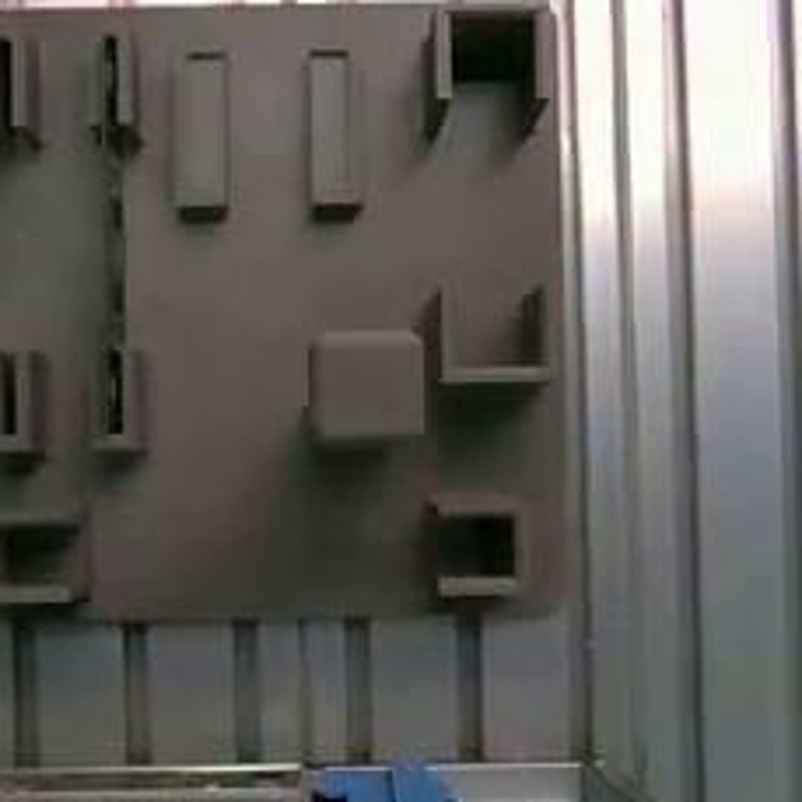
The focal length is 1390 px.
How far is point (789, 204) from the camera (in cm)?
50.2
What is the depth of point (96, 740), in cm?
49.5
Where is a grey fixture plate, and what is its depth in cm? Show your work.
Location: (274, 299)
Edges: (266, 10), (276, 619)
Span in pixels = sqrt((276 - 266)^2 + (619 - 10)^2) = 609 px
True span: about 21.4 cm
Distance = focal length * true span / span in pixels = 1390 * 21.4 / 609 = 48.8 cm
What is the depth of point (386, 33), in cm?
48.6
